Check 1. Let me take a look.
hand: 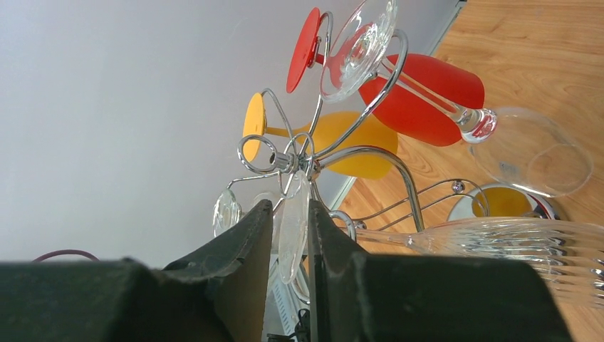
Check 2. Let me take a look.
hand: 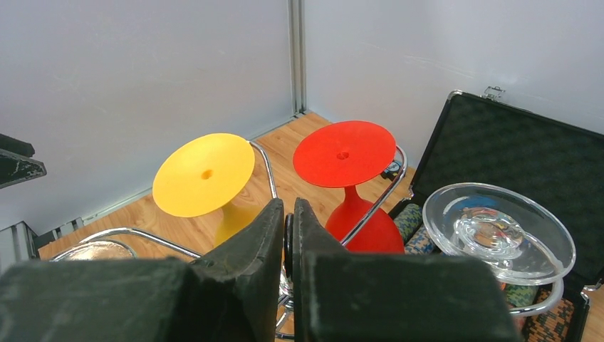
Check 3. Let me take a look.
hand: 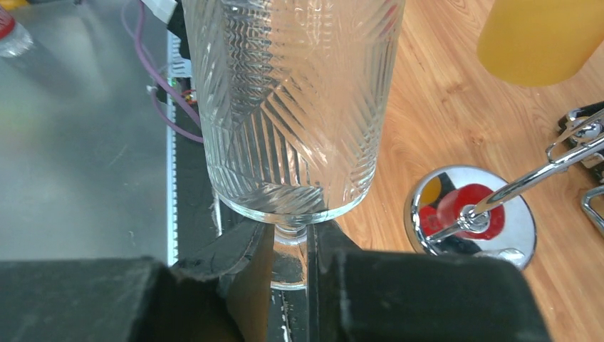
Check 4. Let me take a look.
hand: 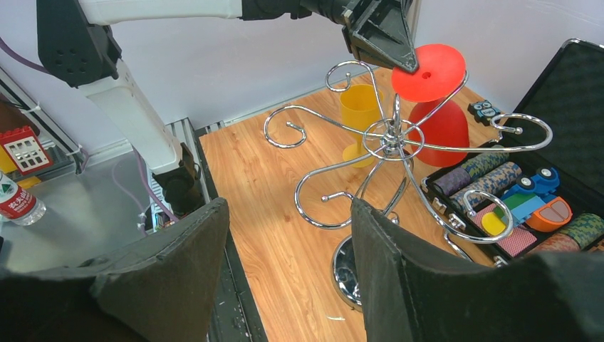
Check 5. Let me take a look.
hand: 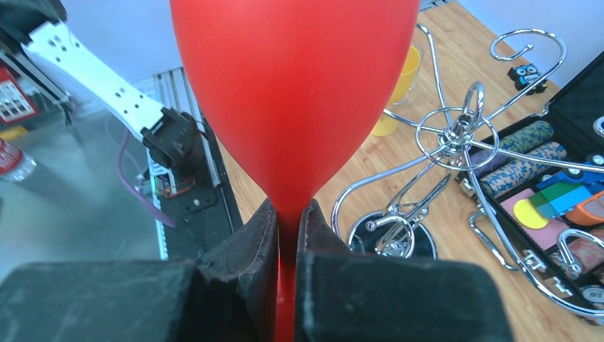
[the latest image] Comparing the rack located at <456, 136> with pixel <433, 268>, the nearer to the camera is pixel <433, 268>.
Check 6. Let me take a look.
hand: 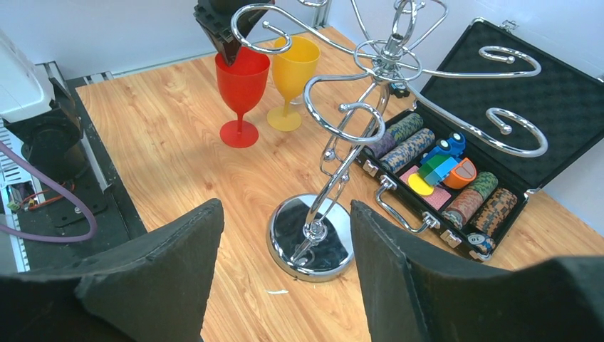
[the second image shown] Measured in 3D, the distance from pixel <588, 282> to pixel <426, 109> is three hundred eighty millimetres.
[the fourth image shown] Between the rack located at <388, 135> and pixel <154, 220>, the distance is five hundred sixty-three millimetres.
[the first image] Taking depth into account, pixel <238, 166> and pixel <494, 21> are five hundred fifty-two millimetres apart.
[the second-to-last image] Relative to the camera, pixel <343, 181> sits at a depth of five hundred seventy-two millimetres.
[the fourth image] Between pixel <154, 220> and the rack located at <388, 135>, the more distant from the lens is pixel <154, 220>.
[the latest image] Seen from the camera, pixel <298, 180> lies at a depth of five hundred fifty-nine millimetres.
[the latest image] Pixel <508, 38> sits five hundred sixty-five millimetres from the camera.
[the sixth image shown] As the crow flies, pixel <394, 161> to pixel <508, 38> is three hundred fourteen millimetres.
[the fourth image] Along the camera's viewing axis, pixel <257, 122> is eight hundred twenty-nine millimetres out.
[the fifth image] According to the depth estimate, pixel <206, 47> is eighty millimetres from the camera.
